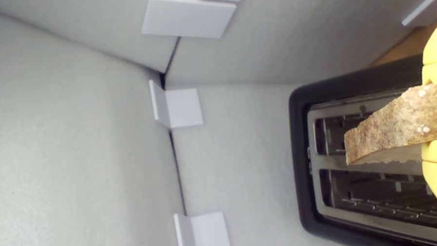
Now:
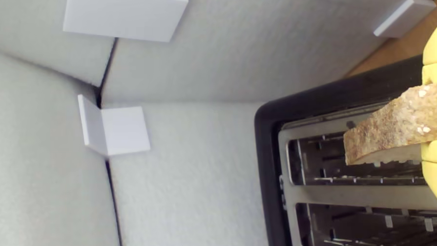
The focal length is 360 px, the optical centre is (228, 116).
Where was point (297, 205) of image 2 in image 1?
[321, 170]
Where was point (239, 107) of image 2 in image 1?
[277, 87]
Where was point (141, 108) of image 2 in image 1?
[196, 90]
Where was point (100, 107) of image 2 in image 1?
[164, 89]
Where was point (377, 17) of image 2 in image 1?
[404, 10]
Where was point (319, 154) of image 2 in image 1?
[341, 130]
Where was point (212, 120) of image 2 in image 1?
[254, 99]
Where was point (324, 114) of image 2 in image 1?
[345, 99]
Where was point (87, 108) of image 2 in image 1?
[156, 91]
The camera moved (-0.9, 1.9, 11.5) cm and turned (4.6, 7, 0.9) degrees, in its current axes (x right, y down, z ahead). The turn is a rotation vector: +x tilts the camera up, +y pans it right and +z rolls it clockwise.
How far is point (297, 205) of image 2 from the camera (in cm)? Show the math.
In image 1: (321, 170)
Lens distortion: small
Corrected for the turn = (321, 170) rotated by (-4.6, -7, -0.9) degrees = (277, 197)
Parallax in x = 277 − 297 = -20 px
Pixels from centre = 277 − 228 = 49 px
Depth = (focal length × move right − pixels from centre × move ahead) ÷ parallax = (360 × (-0.9) − 49 × 11.5) ÷ (-20) = (-324 − 563.5) ÷ (-20) = -887.5 ÷ (-20) = 44.4 cm
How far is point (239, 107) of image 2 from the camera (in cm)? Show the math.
In image 1: (277, 87)
Lens distortion: small
Corrected for the turn = (277, 87) rotated by (-4.6, -7, -0.9) degrees = (232, 116)
Parallax in y = 116 − 107 = 9 px, too small to triangulate
Depth by eye ≈ 69.2 cm
